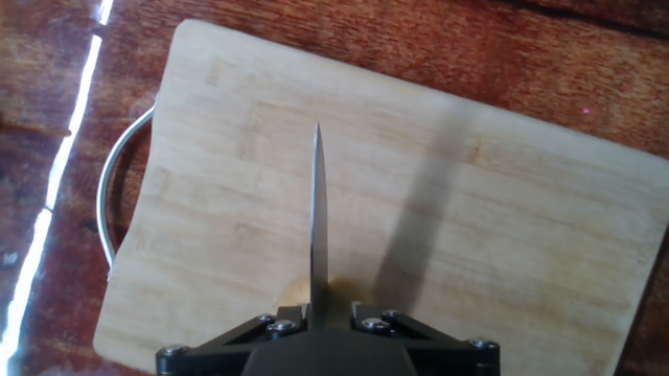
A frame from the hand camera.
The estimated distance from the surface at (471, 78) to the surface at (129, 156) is 0.238 m.
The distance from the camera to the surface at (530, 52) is 0.312 m.
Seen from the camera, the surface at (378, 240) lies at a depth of 0.306 m.
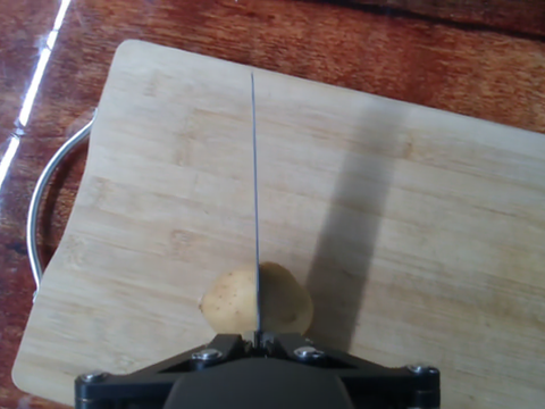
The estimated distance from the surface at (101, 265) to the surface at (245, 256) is 0.091 m.
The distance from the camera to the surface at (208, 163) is 0.332 m.
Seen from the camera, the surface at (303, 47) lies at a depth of 0.364 m.
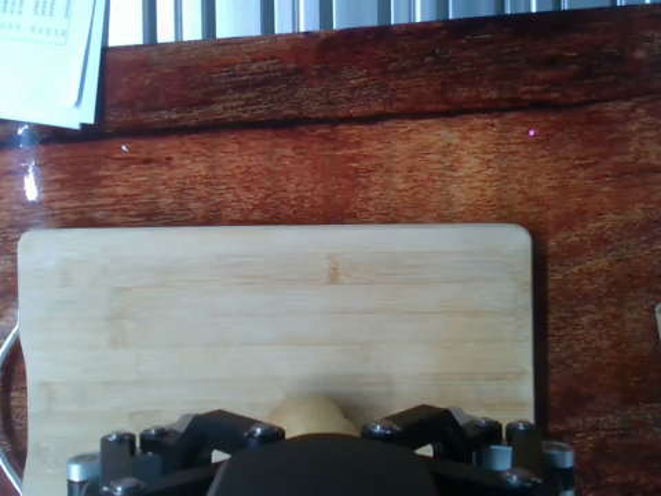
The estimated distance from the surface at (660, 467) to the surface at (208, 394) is 0.311 m.
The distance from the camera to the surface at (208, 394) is 0.407 m.
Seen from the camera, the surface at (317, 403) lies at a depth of 0.388 m.
